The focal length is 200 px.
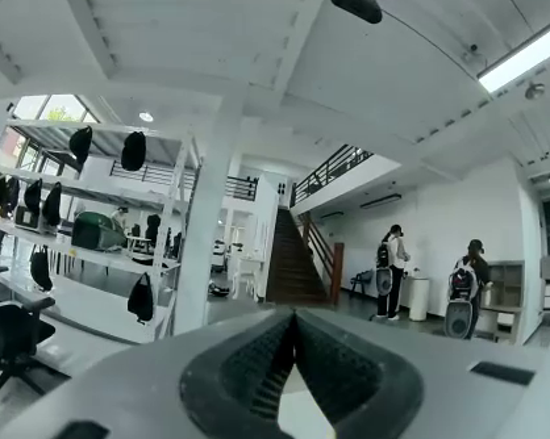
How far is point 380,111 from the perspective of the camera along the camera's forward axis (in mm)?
1861

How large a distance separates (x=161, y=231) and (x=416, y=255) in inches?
155.59

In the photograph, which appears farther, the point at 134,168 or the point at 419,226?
the point at 419,226

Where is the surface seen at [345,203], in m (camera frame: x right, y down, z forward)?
(1.751, -0.404, 4.747)

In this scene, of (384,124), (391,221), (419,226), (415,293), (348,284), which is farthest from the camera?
(348,284)

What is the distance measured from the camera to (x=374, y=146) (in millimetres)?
2139

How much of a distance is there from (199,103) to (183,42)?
2.092 ft

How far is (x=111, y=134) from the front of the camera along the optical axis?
114.9cm

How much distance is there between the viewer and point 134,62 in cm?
154.6

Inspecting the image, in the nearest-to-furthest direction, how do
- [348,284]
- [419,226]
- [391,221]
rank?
[419,226] < [391,221] < [348,284]

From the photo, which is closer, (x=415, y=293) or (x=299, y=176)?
(x=415, y=293)

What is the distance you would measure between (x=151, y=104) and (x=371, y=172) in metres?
5.75

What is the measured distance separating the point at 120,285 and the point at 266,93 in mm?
3733

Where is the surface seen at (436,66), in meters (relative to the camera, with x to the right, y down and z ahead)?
(1.366, -1.316, 1.117)

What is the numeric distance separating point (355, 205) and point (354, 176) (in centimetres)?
130.2

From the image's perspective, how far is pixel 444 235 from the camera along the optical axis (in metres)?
2.71

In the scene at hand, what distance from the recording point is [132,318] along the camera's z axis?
1156mm

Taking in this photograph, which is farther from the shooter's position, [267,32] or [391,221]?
[391,221]

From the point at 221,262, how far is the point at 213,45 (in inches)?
228.42

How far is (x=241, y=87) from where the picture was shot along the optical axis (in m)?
1.80

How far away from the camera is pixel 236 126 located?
173.1 cm

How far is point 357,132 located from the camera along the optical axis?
6.864 feet

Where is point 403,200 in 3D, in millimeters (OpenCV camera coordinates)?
(2671, -382, 3659)
